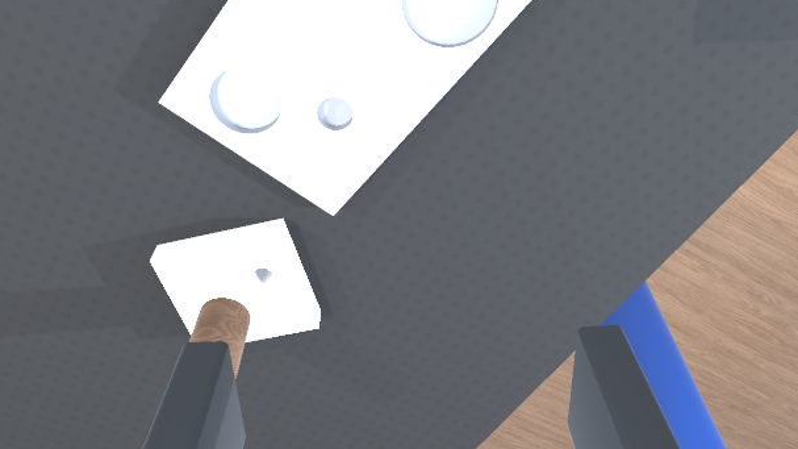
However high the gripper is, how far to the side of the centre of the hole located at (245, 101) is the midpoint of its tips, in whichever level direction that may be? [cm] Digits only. 8.1
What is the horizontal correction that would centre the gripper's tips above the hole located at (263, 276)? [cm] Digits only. 15.4
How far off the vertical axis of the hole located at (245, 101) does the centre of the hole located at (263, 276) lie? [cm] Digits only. 9.1
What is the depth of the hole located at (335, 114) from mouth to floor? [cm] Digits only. 0.5
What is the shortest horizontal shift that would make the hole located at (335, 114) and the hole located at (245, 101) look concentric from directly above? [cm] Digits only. 3.9
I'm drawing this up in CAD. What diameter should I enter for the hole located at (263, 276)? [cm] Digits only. 1.0
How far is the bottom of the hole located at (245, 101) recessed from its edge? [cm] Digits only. 0.6
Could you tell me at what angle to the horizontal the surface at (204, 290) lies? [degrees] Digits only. 0
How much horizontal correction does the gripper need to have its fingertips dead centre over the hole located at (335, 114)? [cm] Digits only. 6.0
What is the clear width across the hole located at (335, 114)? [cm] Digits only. 1.6
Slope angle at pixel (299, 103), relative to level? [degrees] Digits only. 0
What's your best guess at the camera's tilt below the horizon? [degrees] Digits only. 56
